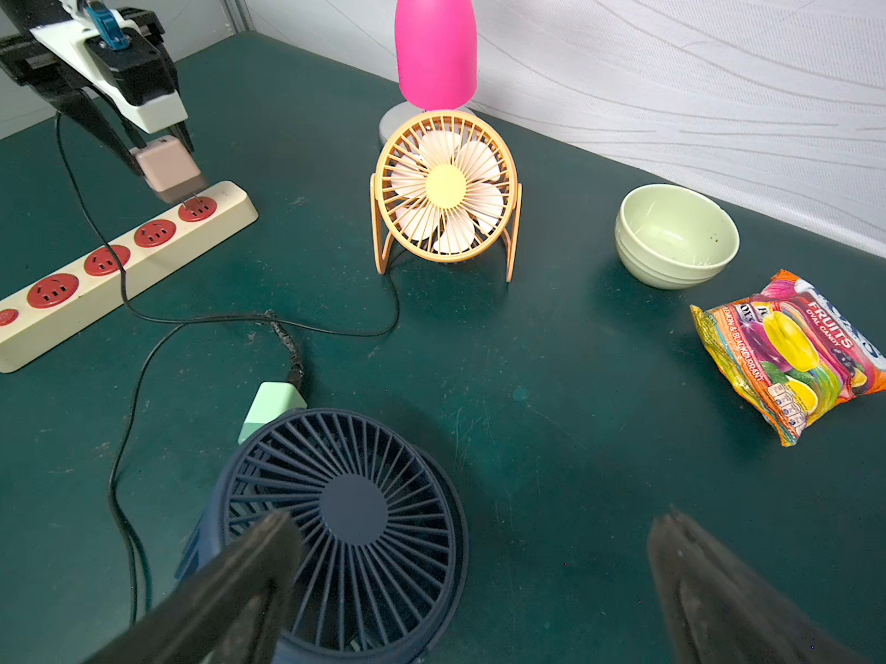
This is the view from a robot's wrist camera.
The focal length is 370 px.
Prompt: Measuring horizontal pixel position from the image's left edge, is the orange desk fan nearer to that edge than the cream power strip? Format: JSON
Response: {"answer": "no"}

Prompt: If the camera pans right, will the cream power strip drift toward the middle of the frame? Format: JSON
Response: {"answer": "no"}

